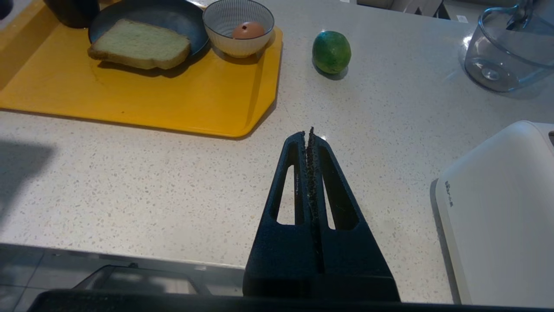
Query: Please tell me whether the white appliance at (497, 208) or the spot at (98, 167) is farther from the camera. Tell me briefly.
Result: the spot at (98, 167)
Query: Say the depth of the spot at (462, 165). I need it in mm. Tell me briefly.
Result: Its depth is about 330 mm.
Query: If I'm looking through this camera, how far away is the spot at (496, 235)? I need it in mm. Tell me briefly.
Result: The spot at (496, 235) sits about 270 mm away.
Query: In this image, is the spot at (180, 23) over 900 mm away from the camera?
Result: no
